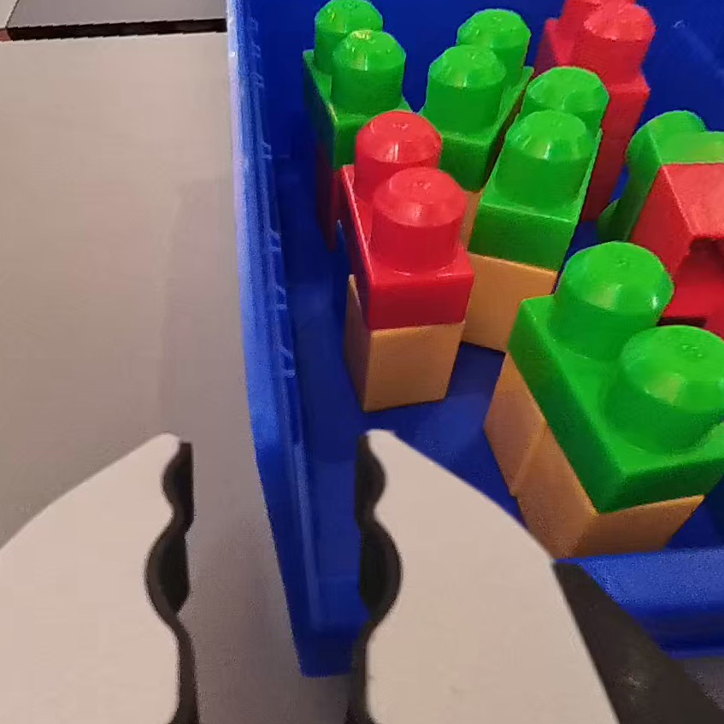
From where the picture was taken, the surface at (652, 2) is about 35.7cm away.
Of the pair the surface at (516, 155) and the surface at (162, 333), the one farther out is the surface at (162, 333).
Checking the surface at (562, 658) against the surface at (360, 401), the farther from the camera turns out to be the surface at (360, 401).
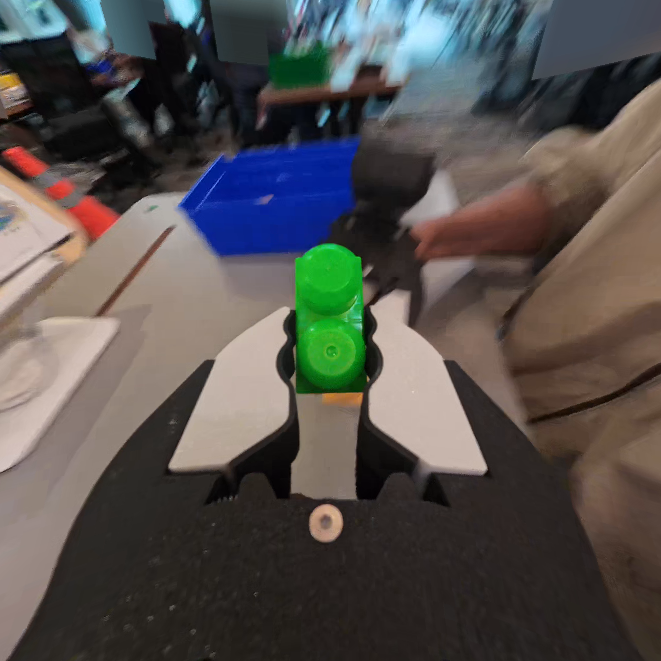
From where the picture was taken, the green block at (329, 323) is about 10.6cm away.
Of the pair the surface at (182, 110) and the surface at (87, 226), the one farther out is the surface at (182, 110).
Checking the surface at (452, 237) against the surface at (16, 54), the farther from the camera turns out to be the surface at (16, 54).
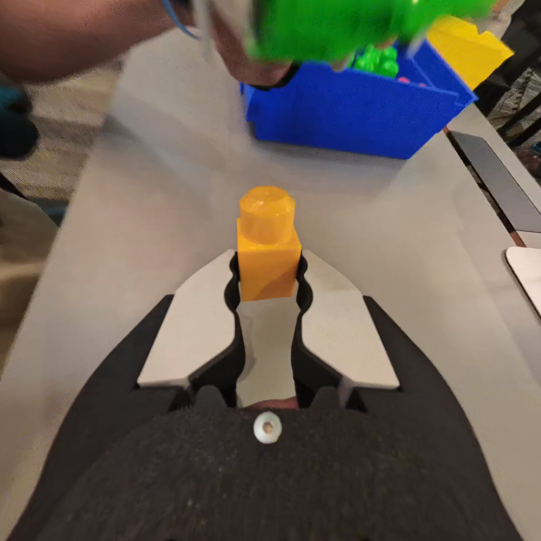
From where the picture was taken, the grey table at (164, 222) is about 22.4cm away.
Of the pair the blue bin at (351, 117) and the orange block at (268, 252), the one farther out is the blue bin.
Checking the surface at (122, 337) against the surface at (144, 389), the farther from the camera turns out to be the surface at (122, 337).
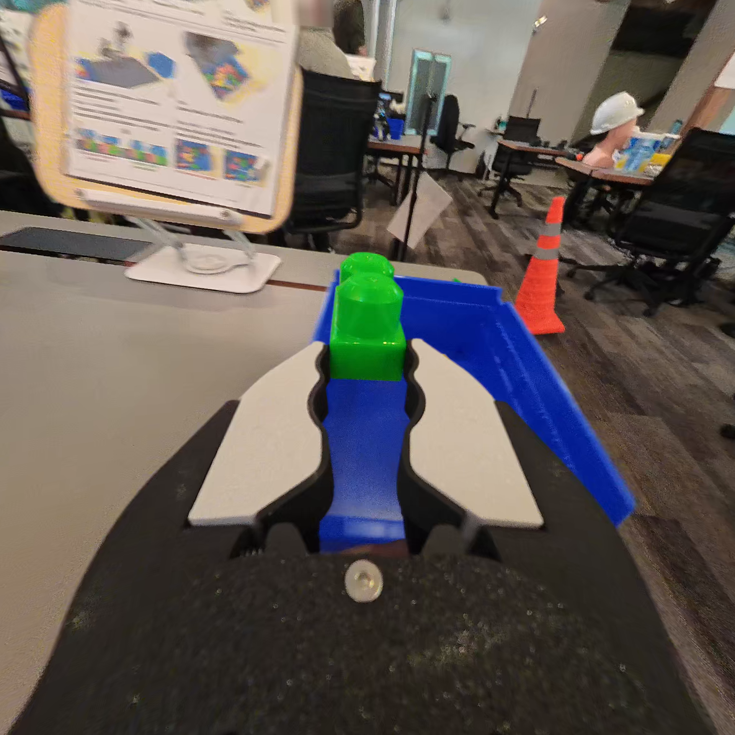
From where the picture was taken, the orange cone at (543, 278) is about 169.0cm away.
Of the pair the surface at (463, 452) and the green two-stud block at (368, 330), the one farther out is the green two-stud block at (368, 330).
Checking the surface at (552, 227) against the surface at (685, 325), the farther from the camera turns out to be the surface at (685, 325).
